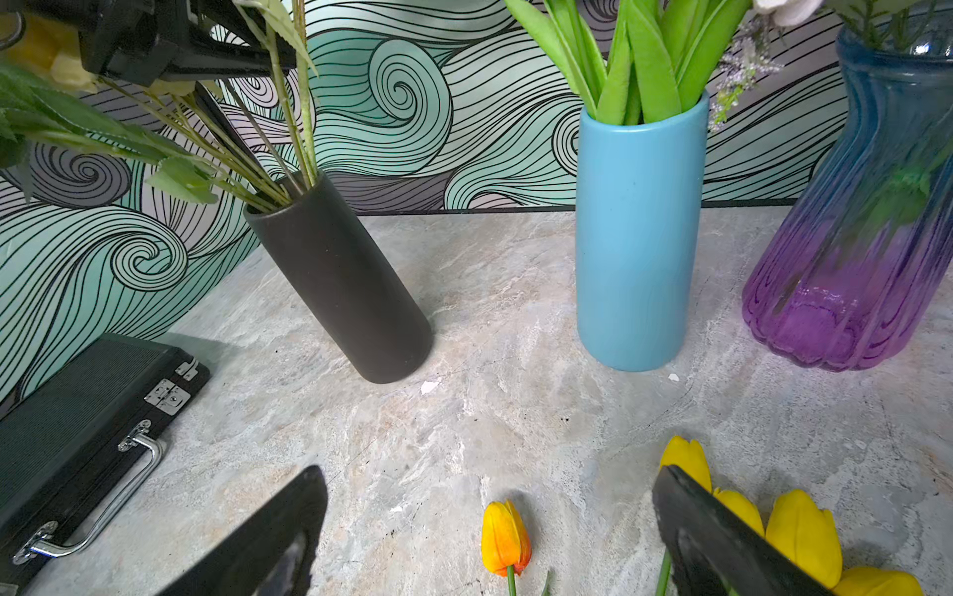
Prompt: Can I get the width of the orange-yellow tulip @ (504, 545)?
(A) 2.3 cm
(B) 4.9 cm
(C) 3.4 cm
Response: C

Prompt: Of the black case @ (104, 398) and the blue vase @ (640, 164), which is a longer way from the camera?
(A) the black case
(B) the blue vase
Response: A

Prompt: What distance separates the blue vase @ (640, 164) from the orange-yellow tulip @ (504, 545)?
(A) 5.7 cm
(B) 12.0 cm
(C) 25.2 cm
Response: C

